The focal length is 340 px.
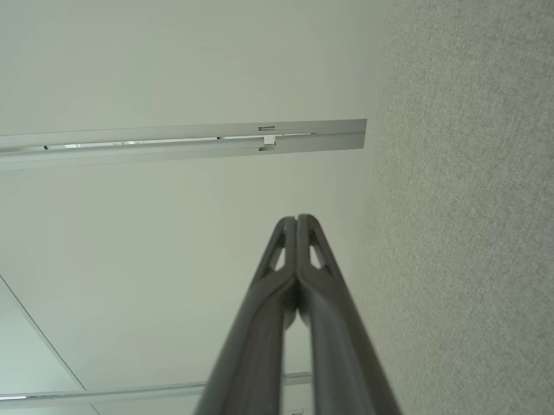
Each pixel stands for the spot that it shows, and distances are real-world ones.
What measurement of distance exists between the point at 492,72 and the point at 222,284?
898 millimetres

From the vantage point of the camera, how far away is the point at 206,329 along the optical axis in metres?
1.08

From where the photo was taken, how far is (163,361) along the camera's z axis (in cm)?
115.9

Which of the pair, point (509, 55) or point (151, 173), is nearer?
point (509, 55)

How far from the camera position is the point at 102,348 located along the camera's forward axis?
1.09 m

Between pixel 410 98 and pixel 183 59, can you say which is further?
pixel 183 59

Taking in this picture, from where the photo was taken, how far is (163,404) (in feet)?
4.30

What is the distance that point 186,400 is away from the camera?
1304 millimetres

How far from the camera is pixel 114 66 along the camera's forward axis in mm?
626

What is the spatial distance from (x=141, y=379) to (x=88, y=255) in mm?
593

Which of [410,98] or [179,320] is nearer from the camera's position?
[410,98]

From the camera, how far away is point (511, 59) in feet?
0.52

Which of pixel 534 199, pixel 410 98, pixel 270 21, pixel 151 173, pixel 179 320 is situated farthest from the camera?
pixel 179 320

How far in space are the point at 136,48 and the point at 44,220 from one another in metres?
0.47

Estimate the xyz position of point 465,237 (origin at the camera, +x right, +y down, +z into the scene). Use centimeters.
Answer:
(11.4, 1.8, 20.3)

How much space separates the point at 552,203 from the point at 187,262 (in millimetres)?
869

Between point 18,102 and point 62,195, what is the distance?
210mm

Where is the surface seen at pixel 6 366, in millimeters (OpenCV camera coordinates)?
(-882, 521, 1117)

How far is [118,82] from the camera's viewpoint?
0.64 m

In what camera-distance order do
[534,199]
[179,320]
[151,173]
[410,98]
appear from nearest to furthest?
[534,199] → [410,98] → [151,173] → [179,320]

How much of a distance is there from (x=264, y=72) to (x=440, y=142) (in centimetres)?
50.1

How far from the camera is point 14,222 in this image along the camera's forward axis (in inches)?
31.13

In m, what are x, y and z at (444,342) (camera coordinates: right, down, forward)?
(0.117, 0.094, 0.236)
